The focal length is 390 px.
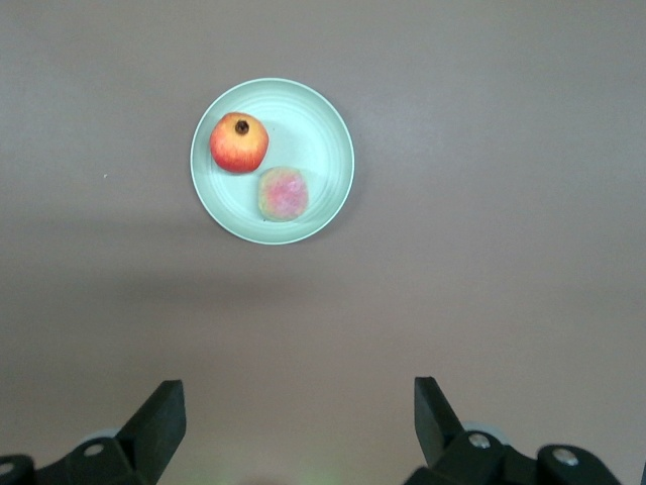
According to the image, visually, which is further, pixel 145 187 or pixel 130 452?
pixel 145 187

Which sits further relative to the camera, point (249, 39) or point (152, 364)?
point (152, 364)

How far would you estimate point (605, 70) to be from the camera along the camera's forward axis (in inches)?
21.72

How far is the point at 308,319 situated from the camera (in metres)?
0.599

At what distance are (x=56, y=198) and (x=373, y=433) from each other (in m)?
0.604

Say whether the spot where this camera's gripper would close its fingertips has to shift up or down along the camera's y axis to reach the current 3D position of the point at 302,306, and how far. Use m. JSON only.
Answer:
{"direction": "down", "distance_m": 0.035}

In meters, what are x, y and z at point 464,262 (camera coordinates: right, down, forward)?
(0.212, 0.028, 0.594)

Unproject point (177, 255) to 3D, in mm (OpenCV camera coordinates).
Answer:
(-218, 16, 573)

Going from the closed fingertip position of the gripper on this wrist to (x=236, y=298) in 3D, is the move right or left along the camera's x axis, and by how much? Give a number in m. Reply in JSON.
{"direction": "left", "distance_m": 0.123}

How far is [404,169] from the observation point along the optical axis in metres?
0.566

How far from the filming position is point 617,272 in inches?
23.92

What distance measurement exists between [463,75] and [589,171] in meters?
0.240

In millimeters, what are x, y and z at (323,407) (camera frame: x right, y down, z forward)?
(-3, 262, 625)

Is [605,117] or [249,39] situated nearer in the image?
[249,39]

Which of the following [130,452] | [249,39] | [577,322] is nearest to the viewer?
[130,452]

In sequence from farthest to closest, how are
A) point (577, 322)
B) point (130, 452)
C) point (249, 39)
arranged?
1. point (577, 322)
2. point (249, 39)
3. point (130, 452)

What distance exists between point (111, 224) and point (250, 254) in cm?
20.4

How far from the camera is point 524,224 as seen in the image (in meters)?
0.587

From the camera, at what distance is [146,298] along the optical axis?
582 mm

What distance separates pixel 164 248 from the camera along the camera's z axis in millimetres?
571

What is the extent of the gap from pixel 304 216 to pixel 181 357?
0.290m

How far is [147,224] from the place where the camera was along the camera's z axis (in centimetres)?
56.4

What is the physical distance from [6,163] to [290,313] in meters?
0.452

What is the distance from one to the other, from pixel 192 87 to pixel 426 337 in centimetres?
50.4

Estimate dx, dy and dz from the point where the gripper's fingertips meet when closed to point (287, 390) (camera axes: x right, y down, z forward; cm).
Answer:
(-5.0, 17.2, 45.3)

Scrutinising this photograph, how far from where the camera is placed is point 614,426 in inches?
25.84

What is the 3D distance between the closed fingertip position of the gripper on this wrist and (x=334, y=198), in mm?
410
